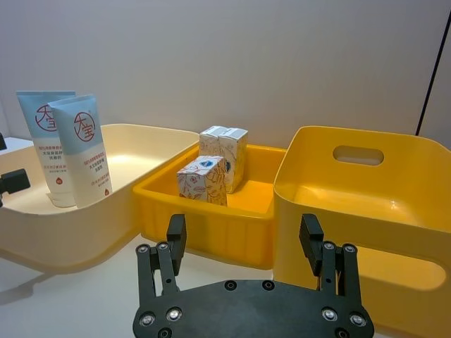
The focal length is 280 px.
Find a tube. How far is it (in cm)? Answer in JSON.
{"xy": [75, 115], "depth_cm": 33.6}
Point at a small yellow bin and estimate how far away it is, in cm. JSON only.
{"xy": [235, 232], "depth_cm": 31.0}
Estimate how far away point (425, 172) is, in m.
0.411
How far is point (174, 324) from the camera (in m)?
0.105
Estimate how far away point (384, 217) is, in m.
0.433
